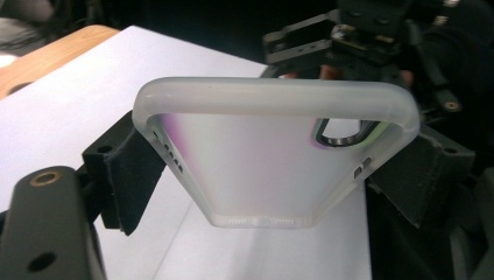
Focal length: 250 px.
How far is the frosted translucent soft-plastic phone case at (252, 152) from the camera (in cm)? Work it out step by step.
Real size ≈ 7.4 cm
Edge pixels: (157, 151), (392, 155)
Size in pixels = √((392 − 157)² + (155 − 151)²) = 235 px
Depth = focal length × real size ÷ size in pixels = 250 × 7.4 ÷ 235 = 7.9 cm
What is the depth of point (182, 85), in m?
0.063
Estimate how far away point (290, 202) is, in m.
0.135
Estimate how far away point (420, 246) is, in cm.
29.4
